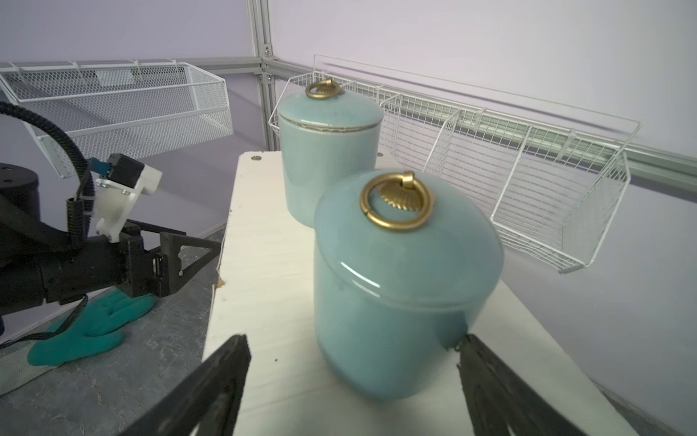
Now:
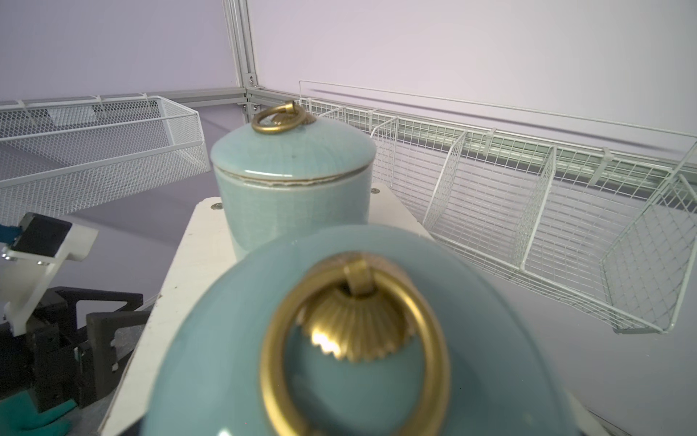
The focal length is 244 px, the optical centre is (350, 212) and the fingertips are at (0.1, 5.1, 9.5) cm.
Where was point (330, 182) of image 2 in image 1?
[356, 131]
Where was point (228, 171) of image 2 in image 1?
[293, 121]
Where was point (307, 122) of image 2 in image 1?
[340, 93]
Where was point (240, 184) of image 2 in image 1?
[302, 129]
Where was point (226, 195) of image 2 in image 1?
[288, 138]
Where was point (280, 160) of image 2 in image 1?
[327, 115]
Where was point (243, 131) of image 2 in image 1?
[300, 96]
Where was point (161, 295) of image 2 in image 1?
[231, 210]
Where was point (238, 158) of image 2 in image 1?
[300, 115]
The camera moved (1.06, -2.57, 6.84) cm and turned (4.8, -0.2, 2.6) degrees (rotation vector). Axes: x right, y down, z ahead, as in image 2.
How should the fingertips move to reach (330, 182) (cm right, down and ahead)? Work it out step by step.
Same point in image 1: (356, 131)
Lens distortion: small, but non-square pixels can throw off triangulation
Estimated depth ≈ 10.2 cm
Right of the camera = (x − centre x) × depth / focal length = (330 − 350) × 10.2 / 244 = -0.8 cm
Down from the camera = (y − centre y) × depth / focal length = (182 − 212) × 10.2 / 244 = -1.3 cm
Offset = (right, down, depth) − fingertips = (-0.8, -1.3, 10.2) − (0.1, 5.1, 9.5) = (-0.9, -6.4, 0.7) cm
Between the fingers? no
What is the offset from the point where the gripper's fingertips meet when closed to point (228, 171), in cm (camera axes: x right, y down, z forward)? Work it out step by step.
Same point in image 1: (293, 121)
Lens distortion: small
Corrected for the turn = (293, 121) rotated by (-4.8, 0.2, -2.6) degrees = (292, 146)
Parallax in x = 292 − 228 = 64 px
Pixels from centre = 292 − 350 = -58 px
Depth = (focal length × move right − pixels from centre × move ahead) / parallax = (244 × 1.06 − (-58) × 6.84) / 64 = (258.64 − (-396.72)) / 64 = 655.36 / 64 = 10.2 cm
Right of the camera = (x − centre x) × depth / focal length = (228 − 350) × 10.2 / 244 = -5.1 cm
Down from the camera = (y − centre y) × depth / focal length = (171 − 212) × 10.2 / 244 = -1.7 cm
Offset = (right, down, depth) − fingertips = (-5.1, -1.7, 10.2) − (0.1, 5.1, 9.5) = (-5.2, -6.8, 0.7) cm
Between the fingers? no
